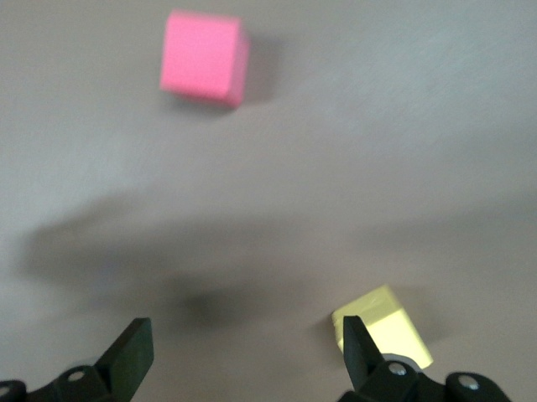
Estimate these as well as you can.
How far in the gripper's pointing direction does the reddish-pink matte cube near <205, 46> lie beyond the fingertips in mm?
130 millimetres
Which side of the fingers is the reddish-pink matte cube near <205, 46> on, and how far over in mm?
42 millimetres left
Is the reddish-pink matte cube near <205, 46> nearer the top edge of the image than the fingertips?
yes
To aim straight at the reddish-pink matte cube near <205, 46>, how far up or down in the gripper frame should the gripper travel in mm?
177 millimetres up
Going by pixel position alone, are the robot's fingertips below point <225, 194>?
yes
